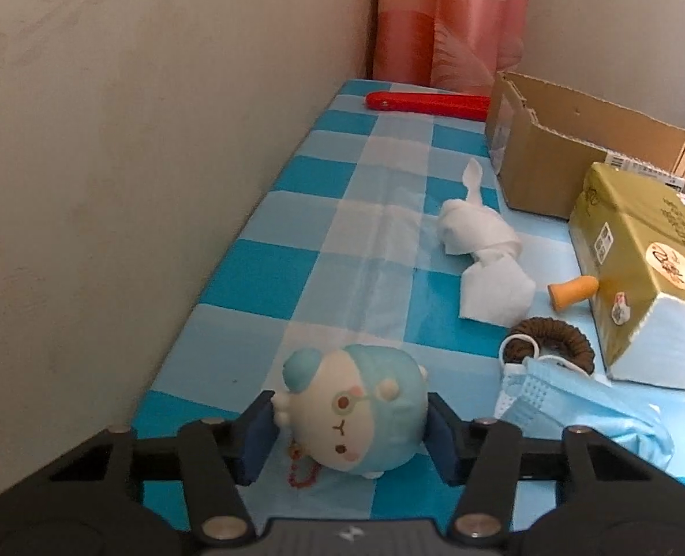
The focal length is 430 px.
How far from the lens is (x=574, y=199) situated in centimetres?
27.1

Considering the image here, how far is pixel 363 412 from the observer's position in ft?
0.405

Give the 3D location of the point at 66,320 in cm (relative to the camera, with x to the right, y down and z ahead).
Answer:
(-9.2, 1.3, 12.1)

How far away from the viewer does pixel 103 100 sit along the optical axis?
0.118 meters

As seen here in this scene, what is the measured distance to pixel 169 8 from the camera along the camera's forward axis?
0.445ft

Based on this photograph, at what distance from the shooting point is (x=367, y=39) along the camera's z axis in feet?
1.931

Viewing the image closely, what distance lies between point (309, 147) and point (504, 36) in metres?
0.439

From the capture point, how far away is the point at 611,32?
85.1 cm

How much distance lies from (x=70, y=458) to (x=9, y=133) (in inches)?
3.27

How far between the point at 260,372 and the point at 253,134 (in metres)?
0.150

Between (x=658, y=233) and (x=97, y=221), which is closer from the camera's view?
(x=97, y=221)

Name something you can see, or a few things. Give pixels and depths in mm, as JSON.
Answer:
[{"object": "cardboard box", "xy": [610, 154], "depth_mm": 241}]

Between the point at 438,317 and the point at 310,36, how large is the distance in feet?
0.849

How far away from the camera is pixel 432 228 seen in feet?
0.890

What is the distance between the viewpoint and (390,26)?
1.856 feet

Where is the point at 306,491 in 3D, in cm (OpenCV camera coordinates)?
(-1.4, 7.9, 14.5)

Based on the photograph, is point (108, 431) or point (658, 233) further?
point (658, 233)

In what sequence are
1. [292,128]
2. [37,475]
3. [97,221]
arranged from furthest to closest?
[292,128] > [97,221] > [37,475]
